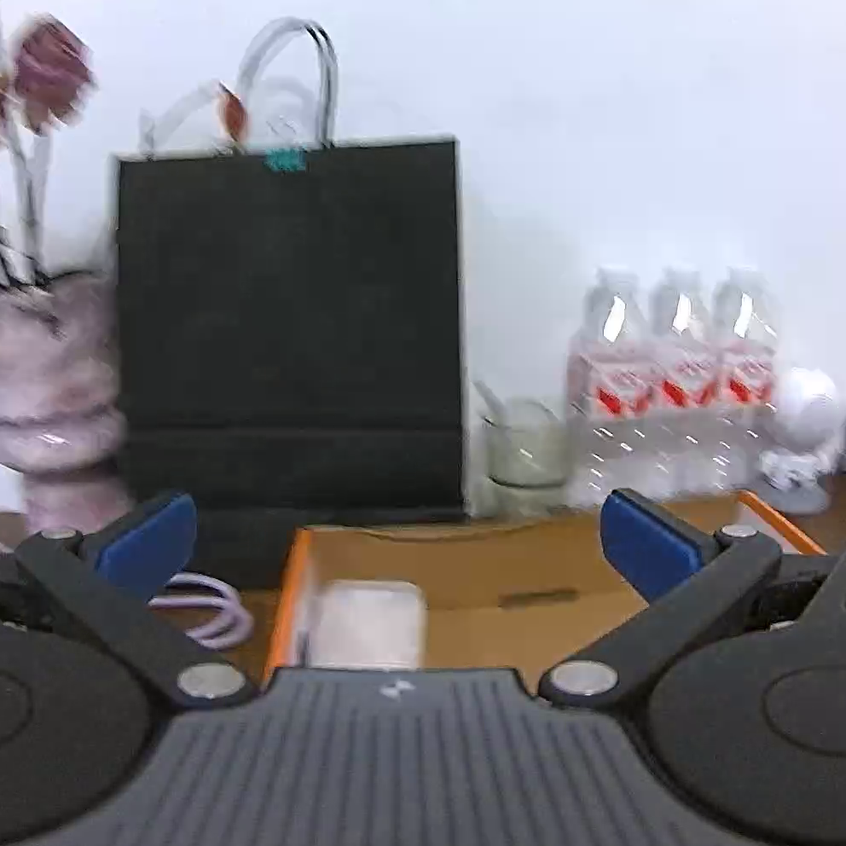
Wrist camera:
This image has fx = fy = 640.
Please check if the black paper bag's width goes beyond 48 centimetres. Yes or no?
No

how far between the cardboard box at (518, 595) and the black paper bag at (291, 287)
Round it. Spell it out.
Twenty-seven centimetres

